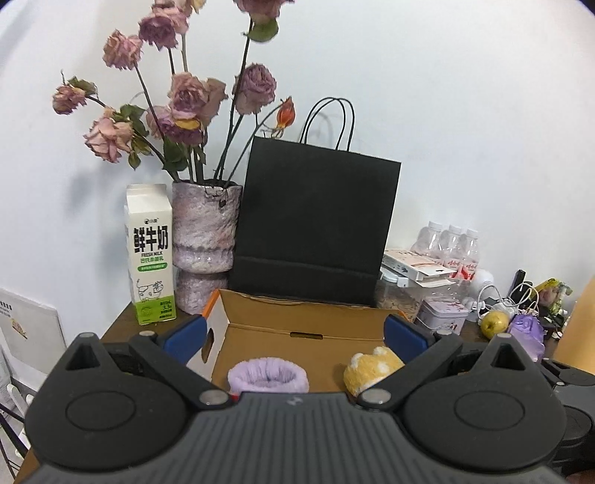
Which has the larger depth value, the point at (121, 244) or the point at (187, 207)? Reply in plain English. The point at (121, 244).
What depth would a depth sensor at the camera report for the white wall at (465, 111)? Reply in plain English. Looks like 510 mm.
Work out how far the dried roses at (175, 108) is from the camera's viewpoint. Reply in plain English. Estimated at 288 mm.
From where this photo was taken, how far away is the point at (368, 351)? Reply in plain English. The point at (368, 351) sits about 449 mm away.
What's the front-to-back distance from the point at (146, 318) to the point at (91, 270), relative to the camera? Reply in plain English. Approximately 135 mm.
